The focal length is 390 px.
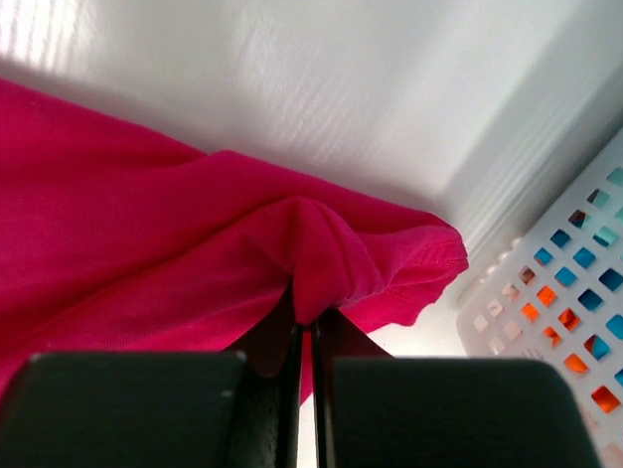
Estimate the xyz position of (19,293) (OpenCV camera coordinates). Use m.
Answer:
(-0.084, 0.017, 0.111)

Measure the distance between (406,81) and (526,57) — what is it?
0.045 meters

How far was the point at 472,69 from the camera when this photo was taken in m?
0.123

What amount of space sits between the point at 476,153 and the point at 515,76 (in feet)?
0.095

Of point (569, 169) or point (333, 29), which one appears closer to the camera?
point (333, 29)

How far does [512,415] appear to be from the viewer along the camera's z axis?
3.0 cm

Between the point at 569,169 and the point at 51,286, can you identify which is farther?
the point at 569,169

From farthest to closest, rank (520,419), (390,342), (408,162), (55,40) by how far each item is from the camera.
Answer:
(390,342) → (408,162) → (55,40) → (520,419)

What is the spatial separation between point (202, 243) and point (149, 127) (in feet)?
0.125

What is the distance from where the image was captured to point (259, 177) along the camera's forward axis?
117mm

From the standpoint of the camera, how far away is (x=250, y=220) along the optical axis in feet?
0.396

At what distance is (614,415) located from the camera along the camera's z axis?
0.405 feet

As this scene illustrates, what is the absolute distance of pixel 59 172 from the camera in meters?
0.099

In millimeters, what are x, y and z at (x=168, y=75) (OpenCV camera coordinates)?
(-34, -38, 93)

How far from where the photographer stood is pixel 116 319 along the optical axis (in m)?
0.120

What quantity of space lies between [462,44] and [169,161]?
0.093m

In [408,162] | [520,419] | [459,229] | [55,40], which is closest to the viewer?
[520,419]

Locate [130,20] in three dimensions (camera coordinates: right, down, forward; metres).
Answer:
(-0.039, -0.046, 0.084)

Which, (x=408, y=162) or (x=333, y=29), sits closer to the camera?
(x=333, y=29)

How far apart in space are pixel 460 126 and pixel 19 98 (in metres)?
0.128

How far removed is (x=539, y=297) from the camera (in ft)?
0.534

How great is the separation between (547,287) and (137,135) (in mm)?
163

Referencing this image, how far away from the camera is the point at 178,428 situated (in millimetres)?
30
